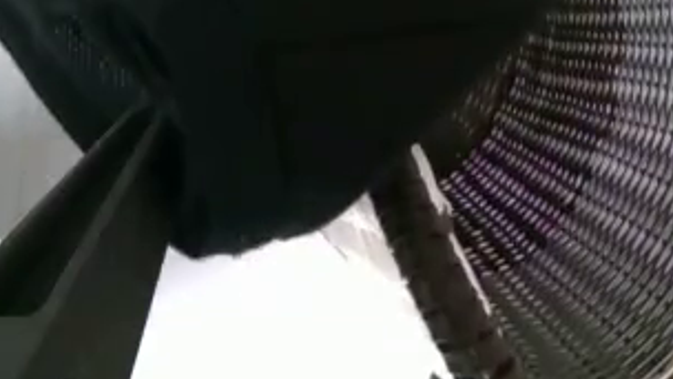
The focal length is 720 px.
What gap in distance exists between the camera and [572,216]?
0.58 meters

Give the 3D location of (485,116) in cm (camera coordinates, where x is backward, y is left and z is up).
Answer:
(-65.2, -14.0, 6.9)

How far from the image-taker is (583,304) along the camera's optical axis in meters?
0.53

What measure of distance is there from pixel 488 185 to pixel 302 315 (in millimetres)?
215

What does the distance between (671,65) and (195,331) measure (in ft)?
1.50

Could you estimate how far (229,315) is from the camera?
2.203 feet

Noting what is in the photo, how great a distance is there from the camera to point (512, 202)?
624 mm

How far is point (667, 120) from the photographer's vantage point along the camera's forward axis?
1.670 ft

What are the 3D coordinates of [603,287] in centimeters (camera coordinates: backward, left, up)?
(-52.4, -19.9, -7.2)

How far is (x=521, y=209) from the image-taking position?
2.022ft

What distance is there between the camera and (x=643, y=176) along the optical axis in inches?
20.77

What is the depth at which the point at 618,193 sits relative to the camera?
1.785 feet

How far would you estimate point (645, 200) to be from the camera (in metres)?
0.52

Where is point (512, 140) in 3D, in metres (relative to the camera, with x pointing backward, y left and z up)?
(-0.639, -0.161, 0.045)

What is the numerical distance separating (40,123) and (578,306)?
1.421ft
